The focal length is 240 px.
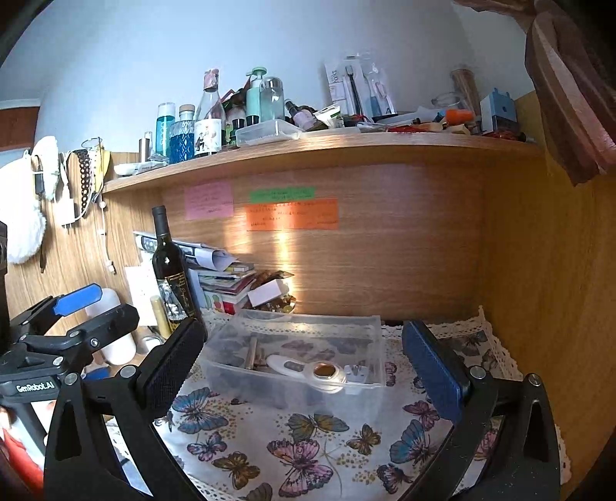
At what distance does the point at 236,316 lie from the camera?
1.360 ft

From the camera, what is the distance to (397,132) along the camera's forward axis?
0.219m

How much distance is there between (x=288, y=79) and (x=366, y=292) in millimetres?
515

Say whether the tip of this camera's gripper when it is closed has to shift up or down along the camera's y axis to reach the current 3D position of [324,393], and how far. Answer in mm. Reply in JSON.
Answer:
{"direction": "down", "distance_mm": 130}

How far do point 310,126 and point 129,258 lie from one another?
0.496m

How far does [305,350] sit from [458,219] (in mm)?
400

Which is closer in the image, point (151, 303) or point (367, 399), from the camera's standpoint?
point (367, 399)

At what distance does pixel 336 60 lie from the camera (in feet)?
1.125

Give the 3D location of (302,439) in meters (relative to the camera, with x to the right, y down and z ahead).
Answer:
(0.000, 0.228, 0.231)

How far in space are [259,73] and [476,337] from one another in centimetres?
67.5

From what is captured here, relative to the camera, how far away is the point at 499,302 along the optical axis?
12.23 inches

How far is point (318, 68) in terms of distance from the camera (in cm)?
40.9

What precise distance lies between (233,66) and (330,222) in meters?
0.478

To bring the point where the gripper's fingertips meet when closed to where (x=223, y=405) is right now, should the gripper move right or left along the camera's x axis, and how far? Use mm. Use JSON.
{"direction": "left", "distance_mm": 118}

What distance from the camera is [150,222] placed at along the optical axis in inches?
20.68

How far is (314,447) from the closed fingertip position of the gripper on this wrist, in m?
0.213

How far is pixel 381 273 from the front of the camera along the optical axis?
485 mm

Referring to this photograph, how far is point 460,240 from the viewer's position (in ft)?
1.372

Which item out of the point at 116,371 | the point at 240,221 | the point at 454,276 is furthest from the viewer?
the point at 240,221

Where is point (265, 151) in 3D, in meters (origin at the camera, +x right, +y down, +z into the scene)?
(-0.044, -0.123, 0.260)

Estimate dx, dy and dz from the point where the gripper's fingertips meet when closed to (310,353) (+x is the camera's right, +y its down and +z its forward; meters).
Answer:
(0.014, 0.140, 0.278)

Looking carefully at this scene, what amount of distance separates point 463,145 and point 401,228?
0.848 ft

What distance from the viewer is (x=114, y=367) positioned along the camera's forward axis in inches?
13.08

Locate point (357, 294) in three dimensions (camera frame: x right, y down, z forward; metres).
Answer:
(0.120, 0.085, 0.511)

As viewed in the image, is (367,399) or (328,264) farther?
(328,264)

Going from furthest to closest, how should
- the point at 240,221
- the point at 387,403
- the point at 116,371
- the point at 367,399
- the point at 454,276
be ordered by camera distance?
1. the point at 240,221
2. the point at 454,276
3. the point at 116,371
4. the point at 387,403
5. the point at 367,399

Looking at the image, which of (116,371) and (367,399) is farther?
(116,371)
